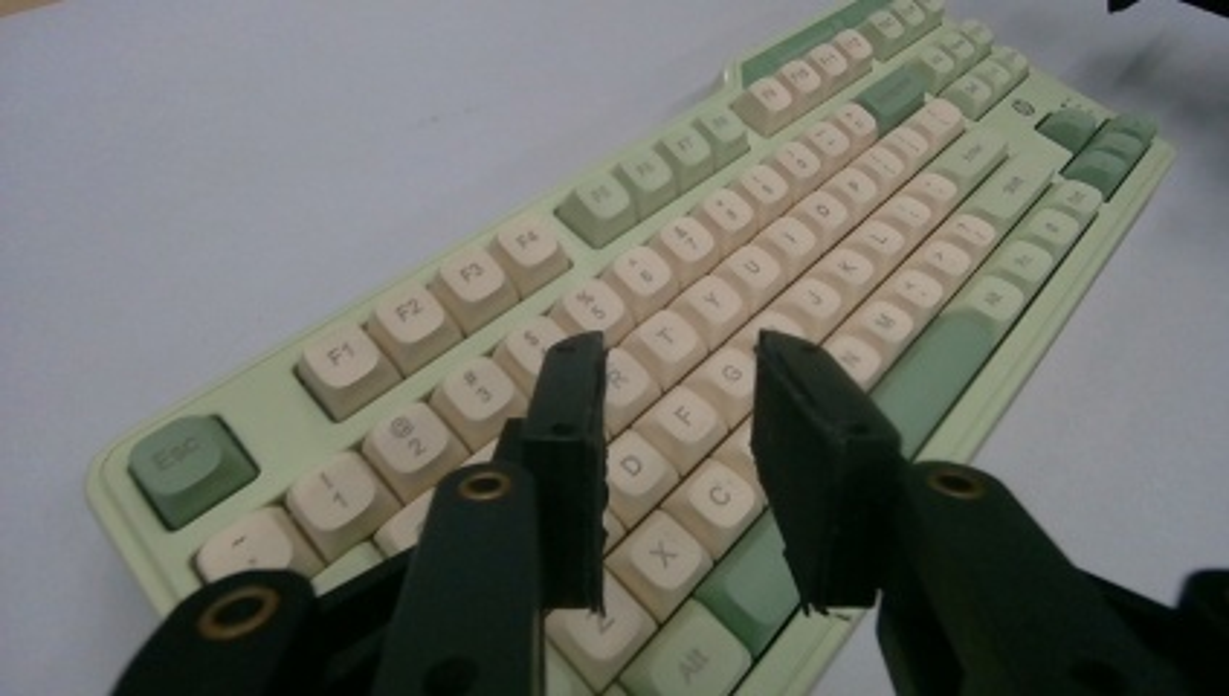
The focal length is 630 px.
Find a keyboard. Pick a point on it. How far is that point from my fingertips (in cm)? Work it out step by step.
Where the fingertips would meet: at (671, 384), depth ≈ 11.2 cm
Keyboard: at (882, 207), depth ≈ 21.3 cm
Forward = object depth − fingertip depth = 21.3 − 11.2 = 10.1 cm
Right of the fingertips ≈ 8.1 cm
Down from the fingertips ≈ -5.4 cm
Straight-line distance = √(forward² + right² + down²) = √(10.1² + 8.1² + (-5.4)²) = 14.0 cm
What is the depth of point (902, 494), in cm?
7.0
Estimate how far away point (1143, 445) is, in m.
0.197
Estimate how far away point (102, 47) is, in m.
0.271
